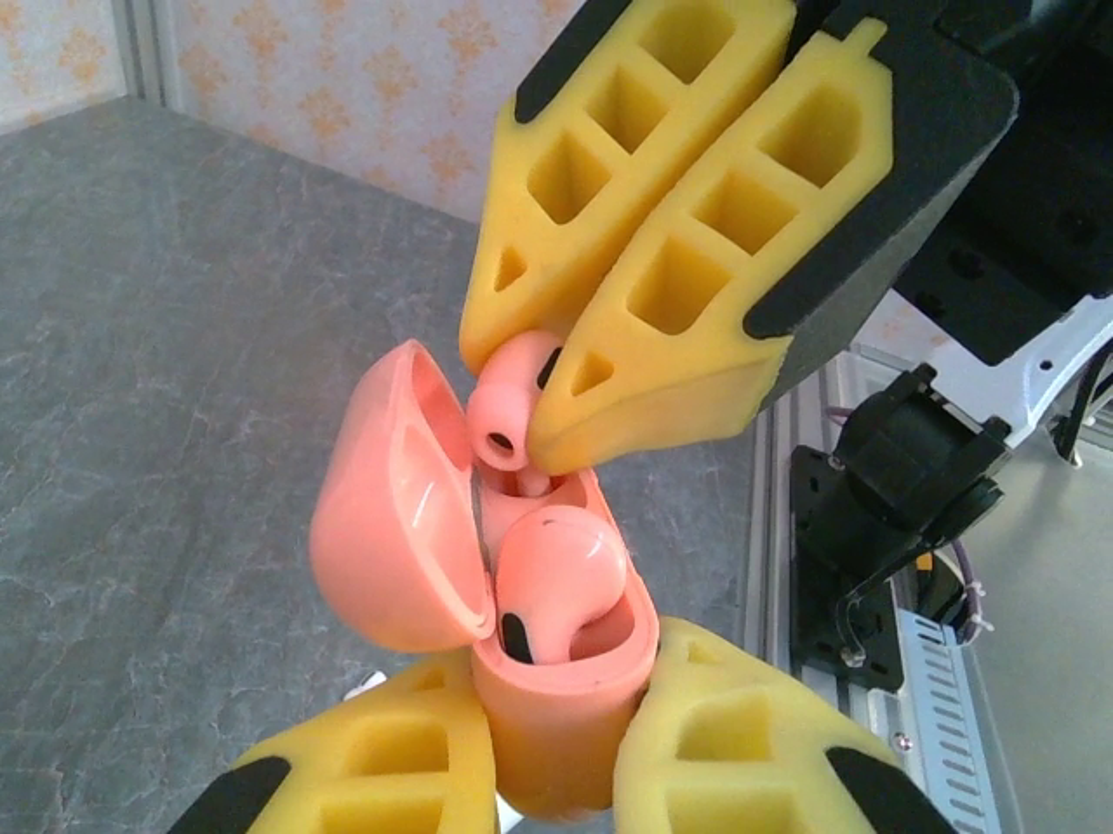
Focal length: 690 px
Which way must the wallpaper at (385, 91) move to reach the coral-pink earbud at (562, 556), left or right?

Right

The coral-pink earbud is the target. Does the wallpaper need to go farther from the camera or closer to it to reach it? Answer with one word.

Closer

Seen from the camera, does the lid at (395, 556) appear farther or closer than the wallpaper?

Closer

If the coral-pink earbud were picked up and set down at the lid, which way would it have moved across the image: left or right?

Left

